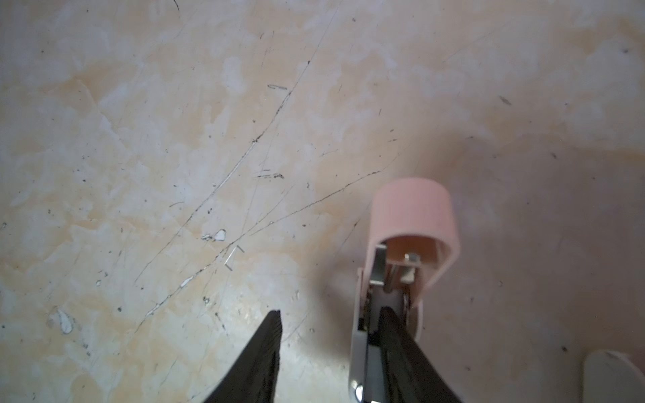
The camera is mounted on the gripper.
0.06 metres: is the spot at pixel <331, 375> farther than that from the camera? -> yes
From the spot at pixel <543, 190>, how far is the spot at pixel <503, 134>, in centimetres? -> 3.2 centimetres
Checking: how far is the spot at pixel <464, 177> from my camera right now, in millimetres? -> 116 millimetres
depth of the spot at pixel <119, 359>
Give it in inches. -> 5.4 inches
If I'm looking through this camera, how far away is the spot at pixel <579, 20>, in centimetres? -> 11.4 centimetres
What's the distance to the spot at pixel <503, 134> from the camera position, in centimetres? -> 11.5 centimetres
